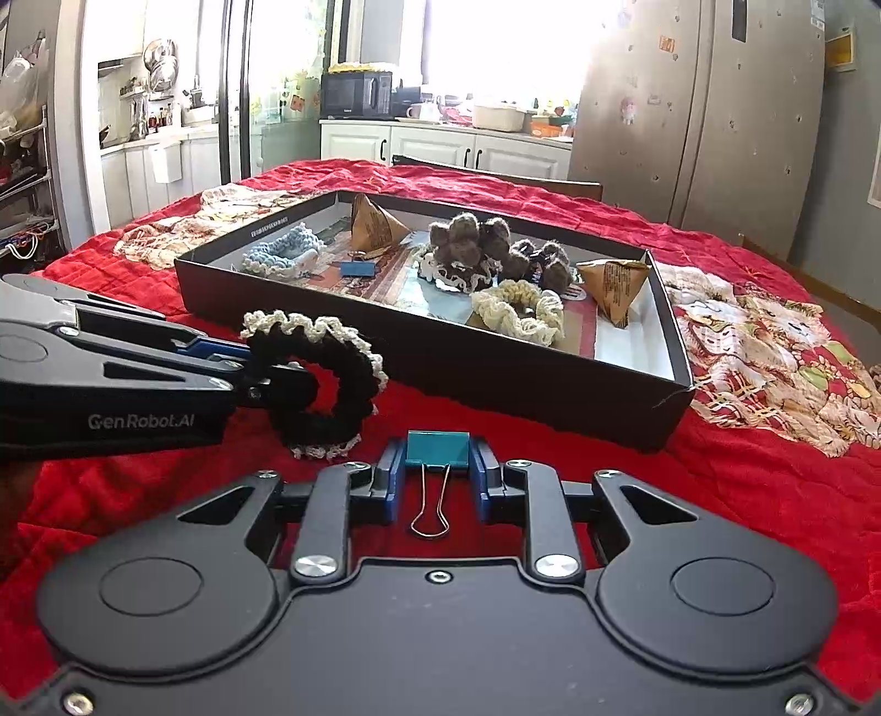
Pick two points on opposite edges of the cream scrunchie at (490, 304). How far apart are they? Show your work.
Actual span ≈ 5.8 cm
Edges: (471, 295), (562, 321)
Span in pixels = √((562 - 471)² + (321 - 295)²) = 95 px
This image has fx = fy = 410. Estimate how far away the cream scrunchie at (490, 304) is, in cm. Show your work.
Depth = focal length × actual span / span in pixels = 410 × 5.8 / 95 = 25.0 cm
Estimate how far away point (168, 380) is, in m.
0.10
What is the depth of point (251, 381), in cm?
13.7
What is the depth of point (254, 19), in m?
1.33
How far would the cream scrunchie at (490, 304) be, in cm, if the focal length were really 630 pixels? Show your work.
Depth = focal length × actual span / span in pixels = 630 × 5.8 / 95 = 38.5 cm
